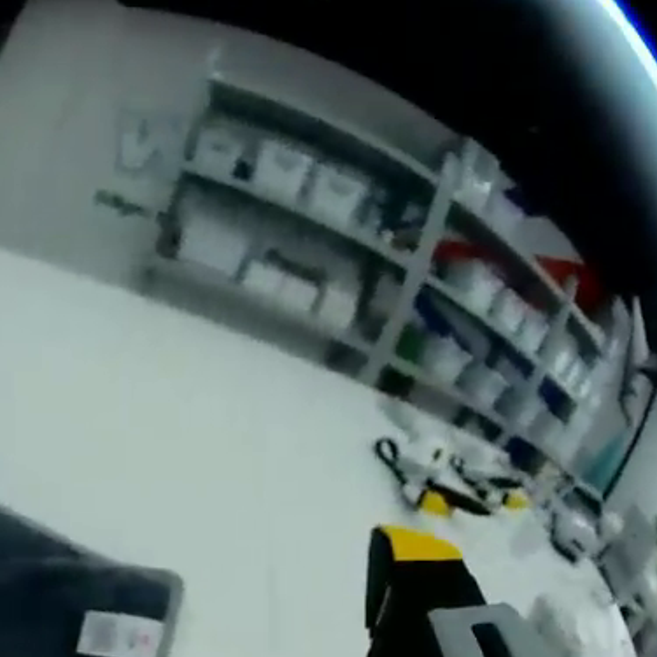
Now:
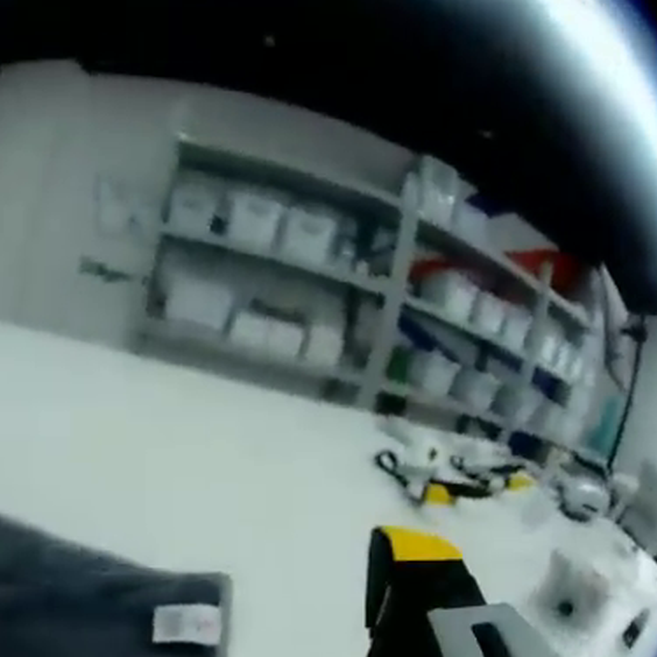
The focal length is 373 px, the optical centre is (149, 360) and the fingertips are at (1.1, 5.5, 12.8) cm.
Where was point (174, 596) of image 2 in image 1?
[111, 597]
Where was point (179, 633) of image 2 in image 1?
[109, 647]
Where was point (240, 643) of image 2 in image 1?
out of view
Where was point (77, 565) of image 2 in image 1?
[16, 545]
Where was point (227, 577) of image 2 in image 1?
[178, 578]
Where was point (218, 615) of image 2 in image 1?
[158, 629]
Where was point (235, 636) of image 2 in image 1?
[175, 650]
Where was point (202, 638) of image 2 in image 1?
[134, 656]
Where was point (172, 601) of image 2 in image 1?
[107, 607]
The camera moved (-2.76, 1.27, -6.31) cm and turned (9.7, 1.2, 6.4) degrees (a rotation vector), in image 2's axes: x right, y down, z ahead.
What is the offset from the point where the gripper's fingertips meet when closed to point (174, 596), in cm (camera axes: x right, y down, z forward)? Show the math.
In image 1: (111, 597)
Lens distortion: large, but it has little effect on this depth
Without the rotation = (111, 597) rotated by (-9.7, -1.2, -6.4) degrees = (132, 702)
Disparity in y = 702 - 596 = 106 px
Pixels from centre = 702 - 360 = 342 px
Depth = (focal length * move down - pixels from centre * move ahead) / disparity = (373 * 1.27 - 342 * (-6.31)) / 106 = (473.71 - (-2158.02)) / 106 = 2631.73 / 106 = 24.8 cm
Right of the camera: about 2.0 cm
Down from the camera: about 18.4 cm
From the fingertips = (right, down, depth) - fingertips = (2.0, 18.4, 24.8) - (1.1, 5.5, 12.8) = (0.9, 12.9, 12.0) cm
Between the fingers? no
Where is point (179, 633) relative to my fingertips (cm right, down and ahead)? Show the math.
In image 1: (109, 647)
Lens distortion: too large to triangulate
Depth: about 21.0 cm
Right of the camera: about 2.1 cm
Down from the camera: about 19.2 cm
From the fingertips = (right, down, depth) - fingertips = (2.1, 19.2, 21.0) - (1.1, 5.5, 12.8) = (1.0, 13.7, 8.2) cm
Between the fingers? no
